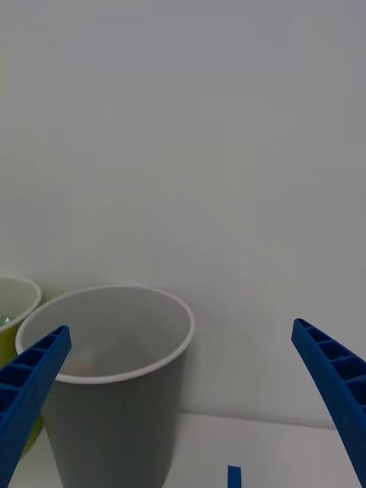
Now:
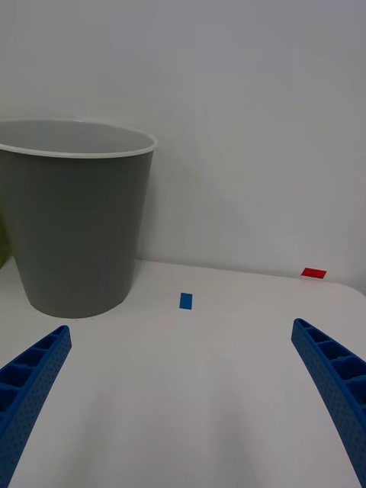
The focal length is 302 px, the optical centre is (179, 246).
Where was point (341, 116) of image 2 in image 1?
out of view
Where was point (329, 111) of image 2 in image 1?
out of view
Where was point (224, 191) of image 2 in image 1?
[267, 345]
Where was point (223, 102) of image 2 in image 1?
[259, 265]
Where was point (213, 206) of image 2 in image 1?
[256, 358]
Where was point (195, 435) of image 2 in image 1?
out of view
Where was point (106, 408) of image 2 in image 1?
out of view
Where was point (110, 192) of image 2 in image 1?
[149, 396]
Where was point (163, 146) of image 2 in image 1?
[200, 305]
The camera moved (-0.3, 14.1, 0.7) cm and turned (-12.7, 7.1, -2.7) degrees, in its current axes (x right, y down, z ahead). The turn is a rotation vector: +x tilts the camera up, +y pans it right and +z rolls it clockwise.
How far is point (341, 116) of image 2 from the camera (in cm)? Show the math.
In image 1: out of view, so can't triangulate
Estimated depth: about 43.4 cm
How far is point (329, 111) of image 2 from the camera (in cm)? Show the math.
In image 1: out of view, so can't triangulate
Estimated depth: about 43.1 cm
